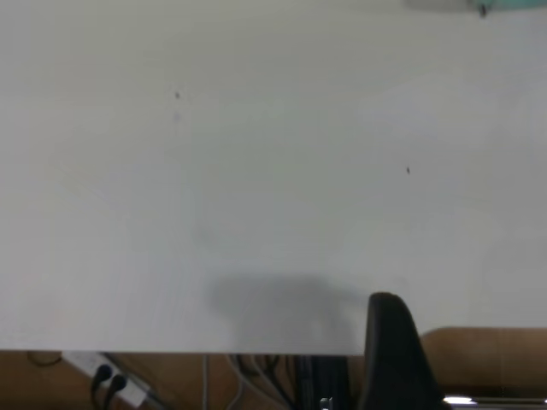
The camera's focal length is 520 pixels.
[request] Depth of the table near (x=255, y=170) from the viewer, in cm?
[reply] 46
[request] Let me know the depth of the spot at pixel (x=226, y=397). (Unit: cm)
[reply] 132
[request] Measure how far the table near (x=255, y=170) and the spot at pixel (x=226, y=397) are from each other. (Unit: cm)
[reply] 100
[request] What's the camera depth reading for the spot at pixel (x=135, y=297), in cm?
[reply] 45
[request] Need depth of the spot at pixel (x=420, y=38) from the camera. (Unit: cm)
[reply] 47
